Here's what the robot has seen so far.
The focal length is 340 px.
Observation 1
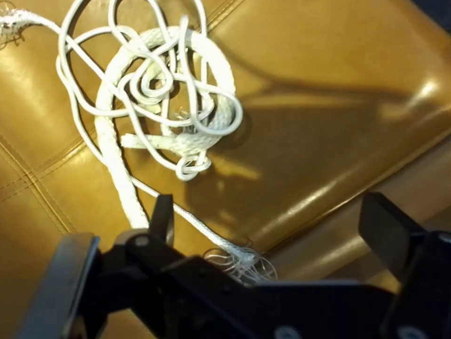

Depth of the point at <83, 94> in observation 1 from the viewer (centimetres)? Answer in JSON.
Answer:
{"answer_cm": 35.5}
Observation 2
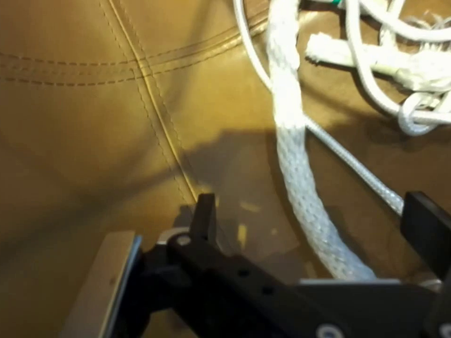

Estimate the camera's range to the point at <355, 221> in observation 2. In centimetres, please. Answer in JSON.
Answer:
{"answer_cm": 20.0}
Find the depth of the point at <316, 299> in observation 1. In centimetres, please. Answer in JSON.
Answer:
{"answer_cm": 9.0}
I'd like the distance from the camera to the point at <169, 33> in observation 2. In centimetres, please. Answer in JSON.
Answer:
{"answer_cm": 22.4}
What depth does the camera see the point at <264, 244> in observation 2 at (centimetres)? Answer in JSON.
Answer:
{"answer_cm": 20.9}
